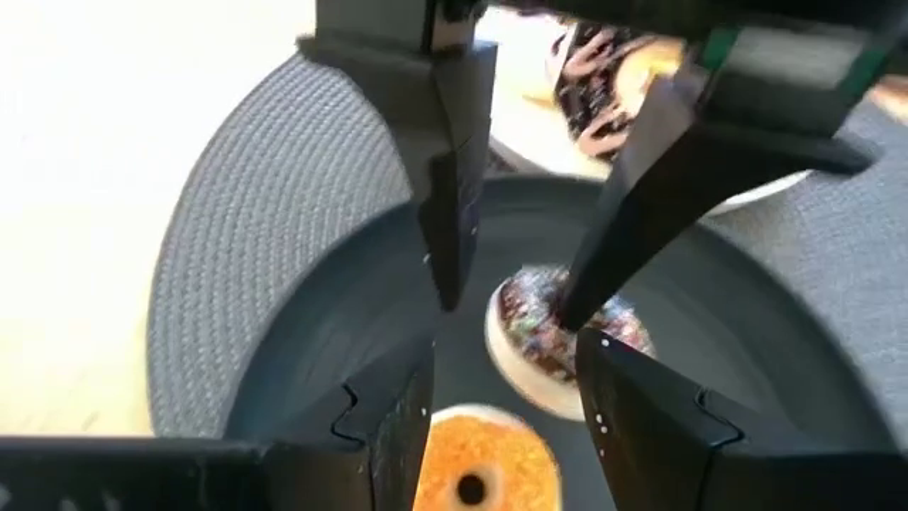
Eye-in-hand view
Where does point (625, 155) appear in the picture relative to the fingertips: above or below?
above
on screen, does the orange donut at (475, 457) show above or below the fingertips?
below
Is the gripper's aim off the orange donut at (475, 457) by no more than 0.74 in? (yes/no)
no
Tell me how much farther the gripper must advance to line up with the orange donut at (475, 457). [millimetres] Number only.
5
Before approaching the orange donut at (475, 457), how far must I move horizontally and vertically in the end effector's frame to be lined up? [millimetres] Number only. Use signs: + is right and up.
(-5, -40)
